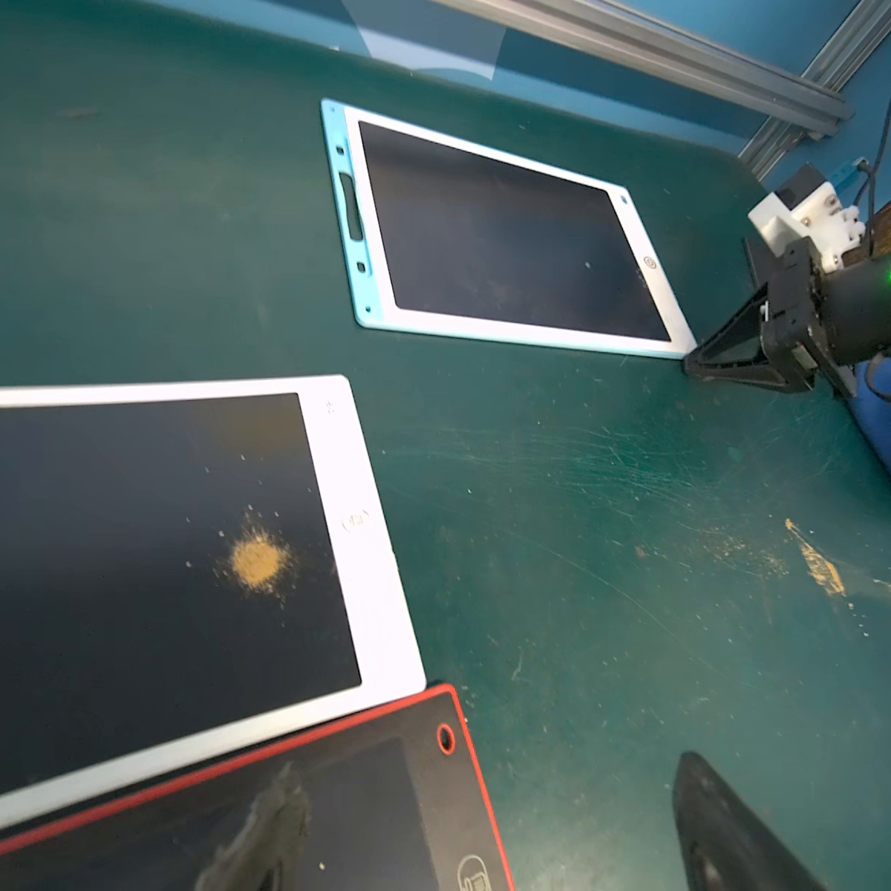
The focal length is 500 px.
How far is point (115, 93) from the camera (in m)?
0.276
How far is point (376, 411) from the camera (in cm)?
26.3
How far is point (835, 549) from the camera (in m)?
0.380
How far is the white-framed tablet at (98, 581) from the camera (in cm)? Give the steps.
Real span ≈ 14.6 cm
Edges: (93, 386), (104, 793)
Apparent span = √((104 − 93)² + (793 − 386)²) = 407 px
Distance = focal length × real span ÷ apparent span = 500 × 14.6 ÷ 407 = 17.9 cm
